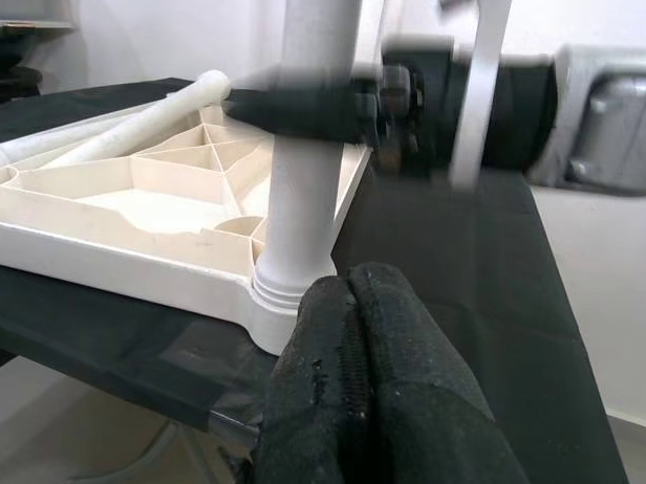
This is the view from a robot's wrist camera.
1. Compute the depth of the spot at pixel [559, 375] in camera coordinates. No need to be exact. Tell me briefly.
The distance from the camera to the spot at pixel [559, 375] is 25 cm.
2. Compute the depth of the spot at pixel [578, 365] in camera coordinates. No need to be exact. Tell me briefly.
The distance from the camera to the spot at pixel [578, 365] is 26 cm.
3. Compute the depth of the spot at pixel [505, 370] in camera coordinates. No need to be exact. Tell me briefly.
The distance from the camera to the spot at pixel [505, 370] is 25 cm.
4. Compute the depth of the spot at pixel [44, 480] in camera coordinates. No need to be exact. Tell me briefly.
The distance from the camera to the spot at pixel [44, 480] is 78 cm.
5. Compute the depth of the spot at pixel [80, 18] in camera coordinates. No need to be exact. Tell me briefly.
The distance from the camera to the spot at pixel [80, 18] is 96 cm.
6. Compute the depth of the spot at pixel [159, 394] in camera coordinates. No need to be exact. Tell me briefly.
The distance from the camera to the spot at pixel [159, 394] is 22 cm.
